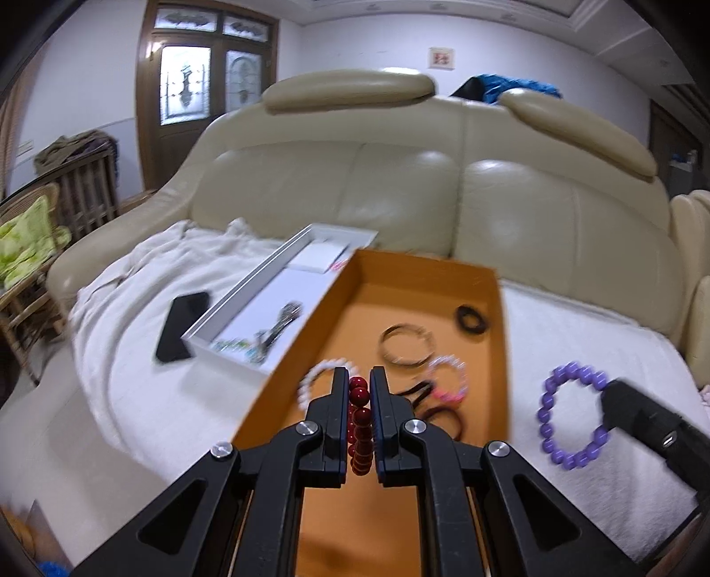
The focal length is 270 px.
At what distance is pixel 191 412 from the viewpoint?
0.243 metres

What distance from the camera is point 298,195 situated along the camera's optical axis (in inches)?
21.86

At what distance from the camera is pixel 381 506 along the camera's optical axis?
17.5cm

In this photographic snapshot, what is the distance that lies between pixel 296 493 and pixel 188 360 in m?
0.305

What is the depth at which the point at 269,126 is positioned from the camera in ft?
2.217

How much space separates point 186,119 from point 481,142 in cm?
302.3

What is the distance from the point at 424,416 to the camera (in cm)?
23.2

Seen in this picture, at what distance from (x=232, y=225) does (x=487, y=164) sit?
0.579 m

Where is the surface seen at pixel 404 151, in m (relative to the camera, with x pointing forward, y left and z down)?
(0.547, -0.114, -0.352)

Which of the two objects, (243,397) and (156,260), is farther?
(156,260)

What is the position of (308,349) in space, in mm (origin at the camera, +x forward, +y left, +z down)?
(276, 48, 46)

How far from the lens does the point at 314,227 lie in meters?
0.518

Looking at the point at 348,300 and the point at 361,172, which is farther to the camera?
the point at 361,172

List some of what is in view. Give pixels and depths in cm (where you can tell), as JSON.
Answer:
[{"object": "metal bangle", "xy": [407, 344]}, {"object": "black phone", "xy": [181, 323], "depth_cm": 33.1}, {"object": "white bead bracelet", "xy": [310, 377]}, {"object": "black hair tie", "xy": [471, 320]}, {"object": "orange box", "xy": [498, 337], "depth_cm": 26.2}, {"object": "beige sofa", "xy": [444, 187], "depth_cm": 50.4}]

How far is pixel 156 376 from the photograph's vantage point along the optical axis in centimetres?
27.2

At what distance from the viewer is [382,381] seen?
103 millimetres

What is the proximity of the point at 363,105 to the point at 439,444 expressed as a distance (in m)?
0.768

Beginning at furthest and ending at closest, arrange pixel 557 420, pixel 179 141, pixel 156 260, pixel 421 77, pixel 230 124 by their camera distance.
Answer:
pixel 179 141 > pixel 230 124 > pixel 421 77 > pixel 156 260 > pixel 557 420
